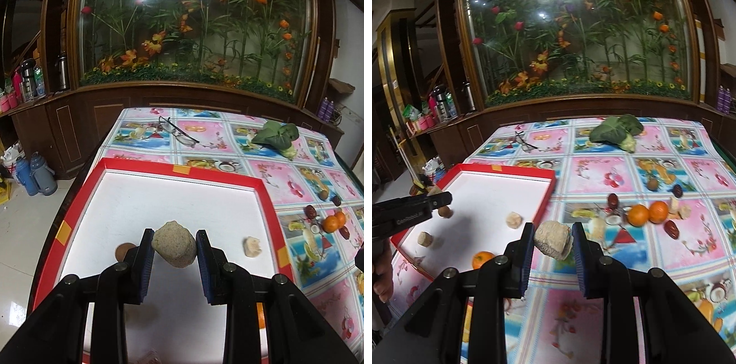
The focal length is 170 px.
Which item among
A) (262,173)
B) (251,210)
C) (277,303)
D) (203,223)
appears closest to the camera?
(277,303)

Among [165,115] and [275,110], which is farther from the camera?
[275,110]

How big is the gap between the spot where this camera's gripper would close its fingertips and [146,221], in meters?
0.08

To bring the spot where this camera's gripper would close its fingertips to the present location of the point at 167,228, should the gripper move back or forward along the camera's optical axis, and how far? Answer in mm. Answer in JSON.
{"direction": "back", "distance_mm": 26}

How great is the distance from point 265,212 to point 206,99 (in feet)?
3.35

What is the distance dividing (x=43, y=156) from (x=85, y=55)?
817mm

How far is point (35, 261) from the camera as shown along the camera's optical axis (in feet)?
2.23

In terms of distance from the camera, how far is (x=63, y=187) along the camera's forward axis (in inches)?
45.26

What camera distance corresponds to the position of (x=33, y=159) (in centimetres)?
88.9

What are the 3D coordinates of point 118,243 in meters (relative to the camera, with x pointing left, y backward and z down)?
(0.068, -0.169, 0.066)

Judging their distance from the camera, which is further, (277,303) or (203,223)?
(203,223)

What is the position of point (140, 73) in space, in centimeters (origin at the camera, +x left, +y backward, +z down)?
(26.0, -93.1, -70.4)

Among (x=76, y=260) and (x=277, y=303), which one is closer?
(x=277, y=303)

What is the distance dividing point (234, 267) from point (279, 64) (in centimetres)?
147.2

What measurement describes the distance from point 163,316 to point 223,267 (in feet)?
0.32

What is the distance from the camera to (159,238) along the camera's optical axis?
0.10 metres

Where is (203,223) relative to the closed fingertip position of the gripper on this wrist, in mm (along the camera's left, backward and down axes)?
(-31, -76, 10)

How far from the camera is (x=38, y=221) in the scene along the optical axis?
88.8 cm

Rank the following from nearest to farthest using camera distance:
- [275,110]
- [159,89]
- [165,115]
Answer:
[165,115] < [159,89] < [275,110]

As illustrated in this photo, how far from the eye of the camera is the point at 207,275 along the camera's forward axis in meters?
0.07

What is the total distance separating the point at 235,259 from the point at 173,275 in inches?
2.87

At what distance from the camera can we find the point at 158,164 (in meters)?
0.24

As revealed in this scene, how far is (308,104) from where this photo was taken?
1155 millimetres

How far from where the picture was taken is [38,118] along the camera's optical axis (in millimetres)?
810

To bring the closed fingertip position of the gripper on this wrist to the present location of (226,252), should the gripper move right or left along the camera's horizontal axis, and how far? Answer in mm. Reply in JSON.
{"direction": "right", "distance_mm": 56}

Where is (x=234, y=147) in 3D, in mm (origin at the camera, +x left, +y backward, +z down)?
(-119, -372, -78)

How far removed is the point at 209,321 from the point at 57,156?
1378 mm
